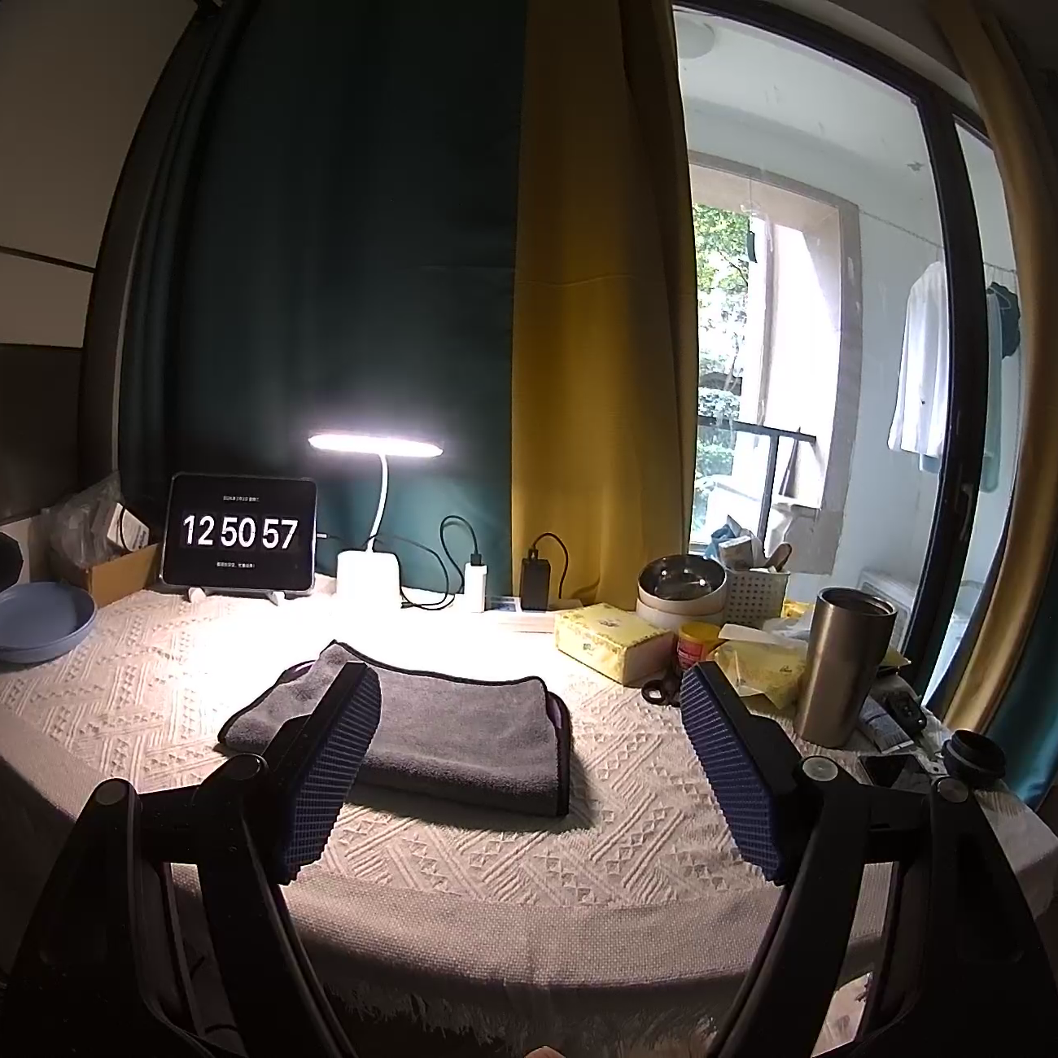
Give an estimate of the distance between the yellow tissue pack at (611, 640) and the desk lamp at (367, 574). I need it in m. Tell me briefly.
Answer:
Close to 0.36 m.
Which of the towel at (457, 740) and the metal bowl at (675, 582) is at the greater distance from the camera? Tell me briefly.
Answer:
It's the metal bowl.
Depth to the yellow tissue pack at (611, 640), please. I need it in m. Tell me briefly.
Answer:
Depth: 0.57 m.
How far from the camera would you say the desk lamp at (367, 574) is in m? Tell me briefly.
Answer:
0.70 m or so.
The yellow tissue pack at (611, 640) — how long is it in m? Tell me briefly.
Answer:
0.15 m end to end.
